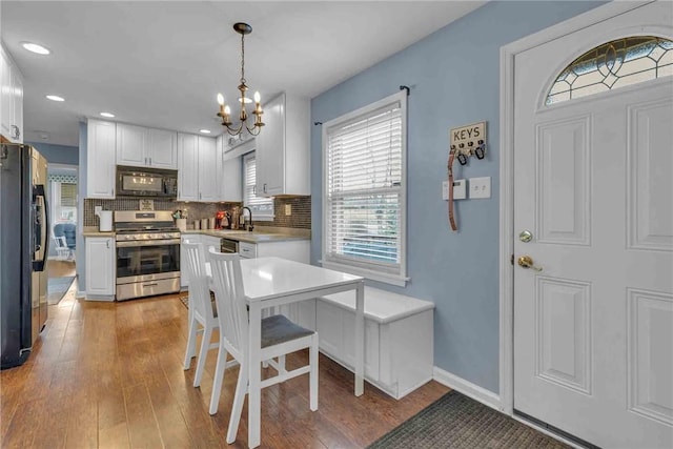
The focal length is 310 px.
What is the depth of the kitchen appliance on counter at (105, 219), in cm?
447.3
